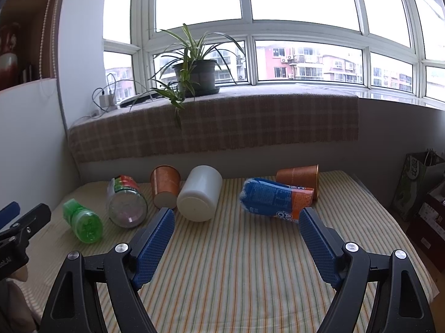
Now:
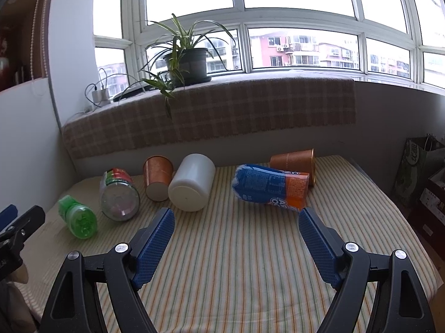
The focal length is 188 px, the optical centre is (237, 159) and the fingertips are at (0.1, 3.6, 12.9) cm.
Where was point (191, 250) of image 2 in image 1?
[198, 260]
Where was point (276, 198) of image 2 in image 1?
[282, 211]
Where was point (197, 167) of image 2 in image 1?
[205, 179]
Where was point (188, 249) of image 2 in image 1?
[196, 259]
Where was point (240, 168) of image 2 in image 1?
[248, 182]
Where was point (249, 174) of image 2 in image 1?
[256, 187]
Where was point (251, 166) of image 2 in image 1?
[258, 180]
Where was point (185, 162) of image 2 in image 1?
[194, 173]
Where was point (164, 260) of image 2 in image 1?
[172, 268]
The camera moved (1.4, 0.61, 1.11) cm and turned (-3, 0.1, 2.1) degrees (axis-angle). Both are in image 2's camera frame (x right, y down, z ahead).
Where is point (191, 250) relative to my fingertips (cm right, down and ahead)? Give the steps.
Same point in image 1: (198, 260)
Lens distortion: too large to triangulate
Estimated depth ≈ 23.9 cm
Right of the camera ≈ -6.5 cm
Down from the camera ≈ 12.9 cm
From the fingertips = (right, down, depth) - fingertips = (-6.5, 12.9, 23.9) - (0.1, 3.6, 12.9) = (-6.6, 9.3, 11.0) cm
Is that point where the fingertips would close? no
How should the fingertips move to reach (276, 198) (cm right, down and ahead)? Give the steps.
Same point in image 1: (282, 211)
Lens distortion: small
Without the rotation = (282, 211) rotated by (3, -0.1, -2.1) degrees = (283, 199)
Shift in x = 283 - 276 = 7 px, too small to triangulate
Estimated depth ≈ 27.5 cm
Right of the camera ≈ 5.9 cm
Down from the camera ≈ 5.8 cm
From the fingertips = (right, down, depth) - fingertips = (5.9, 5.8, 27.5) - (0.1, 3.6, 12.9) = (5.8, 2.2, 14.6) cm
Is that point where the fingertips would close? no
